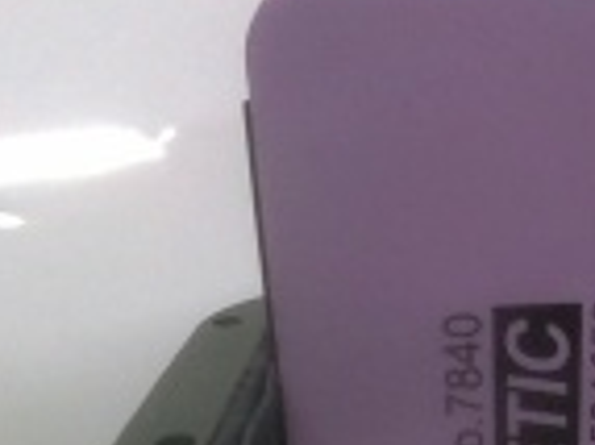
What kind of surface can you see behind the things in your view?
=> It is a shiny white surface that reflects light, probably a whiteboard.
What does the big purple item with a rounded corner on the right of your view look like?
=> It looks like an eraser with printing on its face.
What's the distance to the eraser at pixel (530, 372) from the camera position (centimetres)?
=> 7.9 cm
Work out how far pixel (322, 243) is from the eraser at pixel (530, 372). I need it in centimetres.
=> 2.2 cm
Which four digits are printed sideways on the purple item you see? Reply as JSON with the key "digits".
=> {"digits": "7840"}
Distance of pixel (322, 243) from the lens (centimetres)?
=> 8.1 cm
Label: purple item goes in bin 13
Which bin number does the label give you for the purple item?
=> The label says it goes in bin 13.
